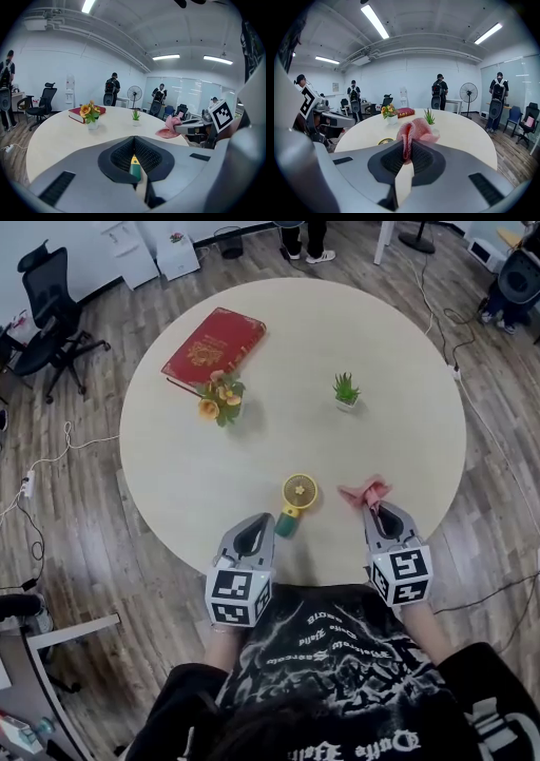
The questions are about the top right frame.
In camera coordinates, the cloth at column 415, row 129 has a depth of 102 mm.
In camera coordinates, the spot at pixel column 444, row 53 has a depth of 2061 mm.
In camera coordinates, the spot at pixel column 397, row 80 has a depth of 2836 mm.
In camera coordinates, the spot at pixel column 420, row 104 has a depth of 2842 mm.
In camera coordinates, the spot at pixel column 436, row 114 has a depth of 639 mm.
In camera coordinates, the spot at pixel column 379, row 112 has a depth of 2228 mm.
